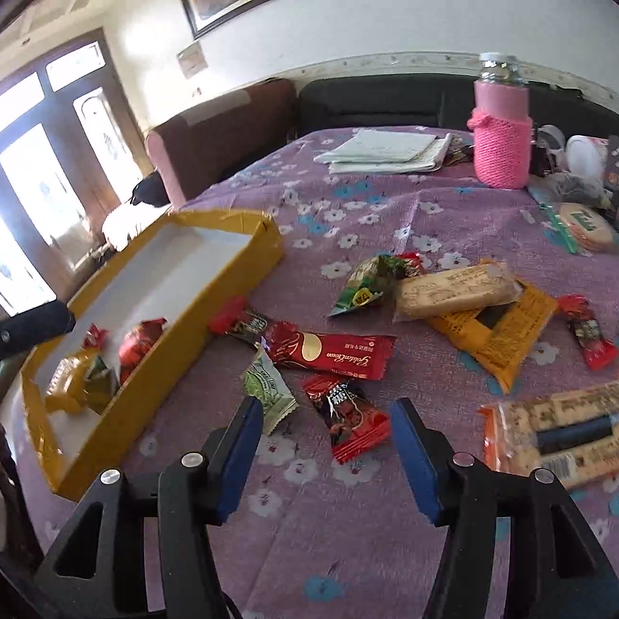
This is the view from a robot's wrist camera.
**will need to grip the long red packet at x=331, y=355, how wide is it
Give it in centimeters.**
~2.7 cm.

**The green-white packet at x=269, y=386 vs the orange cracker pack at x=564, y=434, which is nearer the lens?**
The orange cracker pack.

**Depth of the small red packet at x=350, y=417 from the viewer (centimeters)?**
~15.4 cm.

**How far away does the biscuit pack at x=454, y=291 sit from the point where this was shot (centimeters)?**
~17.6 cm.

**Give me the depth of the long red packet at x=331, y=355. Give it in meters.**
~0.187 m.

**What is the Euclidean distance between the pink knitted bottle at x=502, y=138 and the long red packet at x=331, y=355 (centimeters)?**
~32.0 cm.

